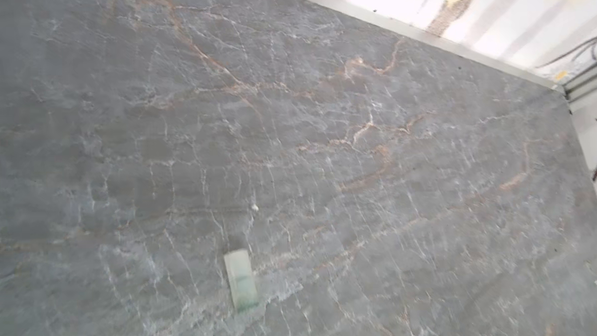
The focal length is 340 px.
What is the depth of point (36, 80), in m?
0.194
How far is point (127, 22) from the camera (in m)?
0.231
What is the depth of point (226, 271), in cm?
22.1
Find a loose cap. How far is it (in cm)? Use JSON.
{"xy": [240, 279], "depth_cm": 22.1}
